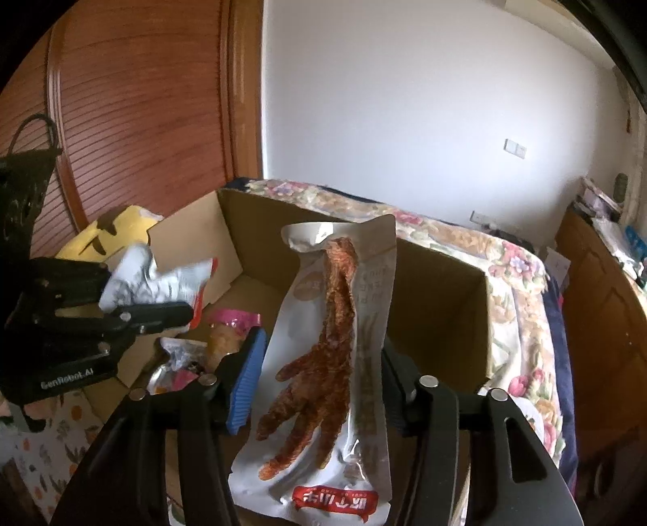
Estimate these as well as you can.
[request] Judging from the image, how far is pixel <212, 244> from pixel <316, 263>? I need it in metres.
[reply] 0.195 metres
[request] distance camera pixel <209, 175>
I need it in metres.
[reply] 0.931 metres
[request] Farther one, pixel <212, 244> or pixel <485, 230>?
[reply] Pixel <485, 230>
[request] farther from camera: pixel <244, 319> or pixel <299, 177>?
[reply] Pixel <299, 177>
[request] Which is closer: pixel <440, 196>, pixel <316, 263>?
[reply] Pixel <316, 263>
